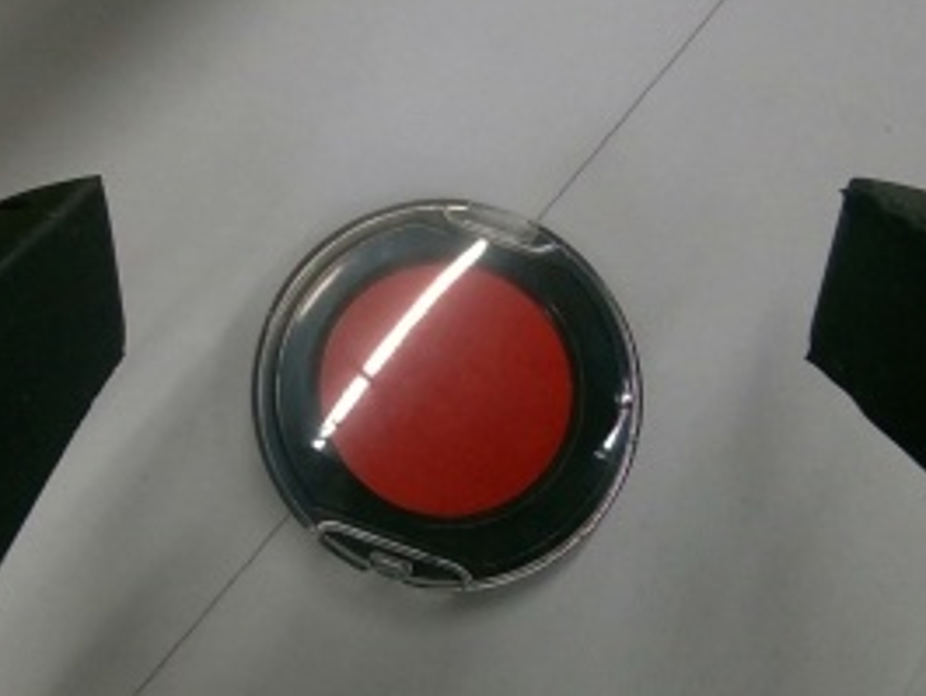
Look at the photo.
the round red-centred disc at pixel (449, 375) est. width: 4 cm
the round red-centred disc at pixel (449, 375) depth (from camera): 12 cm
